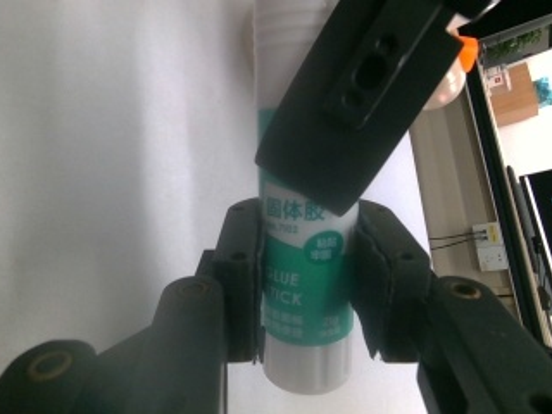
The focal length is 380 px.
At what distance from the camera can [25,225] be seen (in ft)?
0.335

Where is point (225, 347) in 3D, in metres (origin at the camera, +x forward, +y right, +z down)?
(0.060, -0.008, 0.023)

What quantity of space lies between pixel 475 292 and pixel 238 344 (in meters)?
0.047

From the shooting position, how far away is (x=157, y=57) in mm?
157

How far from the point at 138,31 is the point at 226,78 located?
53mm

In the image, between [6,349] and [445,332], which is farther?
[6,349]

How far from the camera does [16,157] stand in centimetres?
10.4

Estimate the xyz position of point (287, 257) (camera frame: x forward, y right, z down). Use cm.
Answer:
(8.7, 0.3, 1.2)

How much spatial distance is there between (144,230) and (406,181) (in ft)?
1.214

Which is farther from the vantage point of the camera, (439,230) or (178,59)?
(439,230)

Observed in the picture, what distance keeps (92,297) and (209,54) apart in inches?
5.10

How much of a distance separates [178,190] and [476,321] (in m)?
0.118

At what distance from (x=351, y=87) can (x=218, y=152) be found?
112mm

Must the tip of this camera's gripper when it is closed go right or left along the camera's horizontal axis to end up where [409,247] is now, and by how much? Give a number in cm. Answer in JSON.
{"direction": "right", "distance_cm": 1.9}

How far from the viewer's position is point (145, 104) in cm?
14.6

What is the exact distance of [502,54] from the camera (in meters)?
2.060

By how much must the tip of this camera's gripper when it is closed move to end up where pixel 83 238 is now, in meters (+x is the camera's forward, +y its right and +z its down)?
(0.002, -0.067, 0.003)

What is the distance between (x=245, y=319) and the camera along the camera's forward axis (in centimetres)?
7.7

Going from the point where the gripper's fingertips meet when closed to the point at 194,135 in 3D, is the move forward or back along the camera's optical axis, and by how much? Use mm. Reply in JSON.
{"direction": "forward", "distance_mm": 53}

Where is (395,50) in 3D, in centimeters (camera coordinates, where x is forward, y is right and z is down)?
(7.0, 2.2, -2.9)

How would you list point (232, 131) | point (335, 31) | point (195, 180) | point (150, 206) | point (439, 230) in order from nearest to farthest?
point (335, 31) < point (150, 206) < point (195, 180) < point (232, 131) < point (439, 230)

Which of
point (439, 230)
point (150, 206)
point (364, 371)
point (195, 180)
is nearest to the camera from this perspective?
point (150, 206)

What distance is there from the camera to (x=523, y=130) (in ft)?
9.597

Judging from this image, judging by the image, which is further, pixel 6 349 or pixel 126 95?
pixel 126 95

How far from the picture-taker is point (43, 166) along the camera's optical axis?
0.109 metres

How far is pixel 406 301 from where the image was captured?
7.3 cm

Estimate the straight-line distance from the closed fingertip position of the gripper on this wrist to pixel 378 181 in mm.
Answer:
263
